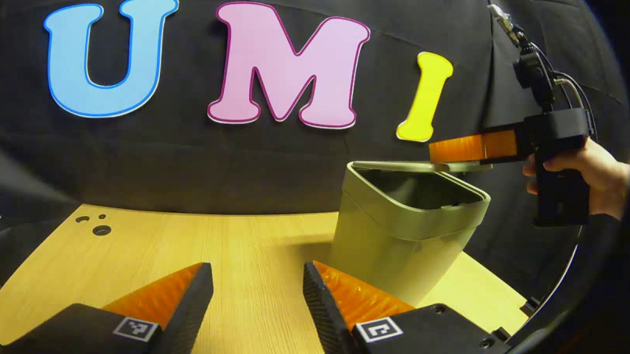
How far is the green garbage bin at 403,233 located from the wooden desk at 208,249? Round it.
41 cm
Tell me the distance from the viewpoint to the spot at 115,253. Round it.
39 cm
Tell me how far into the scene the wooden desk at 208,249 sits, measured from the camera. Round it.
50 cm
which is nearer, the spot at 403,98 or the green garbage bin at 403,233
the green garbage bin at 403,233
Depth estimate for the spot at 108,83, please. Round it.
34 cm
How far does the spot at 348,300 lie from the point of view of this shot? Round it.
11 cm
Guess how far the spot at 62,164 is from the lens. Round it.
38 cm
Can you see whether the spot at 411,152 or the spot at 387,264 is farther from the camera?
the spot at 411,152
